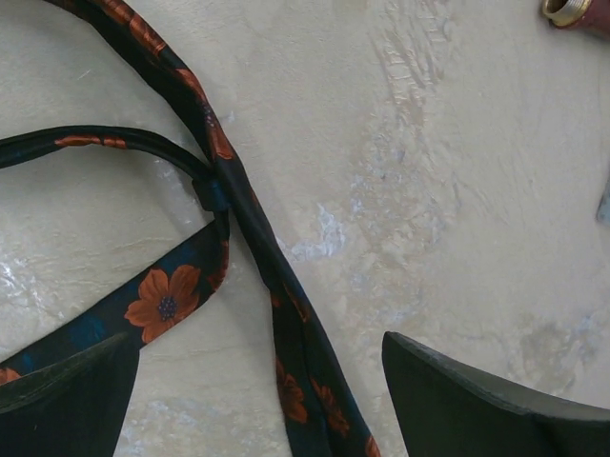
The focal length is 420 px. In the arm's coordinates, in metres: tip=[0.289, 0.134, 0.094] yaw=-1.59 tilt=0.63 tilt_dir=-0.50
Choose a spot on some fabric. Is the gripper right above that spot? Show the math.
Fabric: pixel (167, 292)
Where the gripper would land: (210, 275)
Gap right in the picture ≈ -0.023 m
Gap up in the picture ≈ -0.007 m
Picture right, in the arm's axes = (cos(yaw), sin(yaw)) = (cos(-1.59), sin(-1.59)) = (-0.019, -1.000)
Picture up, in the arm's axes = (-sin(yaw), cos(yaw)) = (1.000, -0.019)
Move = gap right × picture right + gap up × picture up = -0.023 × (-0.019, -1.000) + (-0.007) × (1.000, -0.019) = (-0.007, 0.023) m
New position = tip + move = (0.289, 0.134) + (-0.007, 0.023) = (0.282, 0.157) m
Distance to move = √((-0.007)² + 0.023²) = 0.024 m
Lined up (within 0.02 m)? 0.024 ≥ 0.02, so no
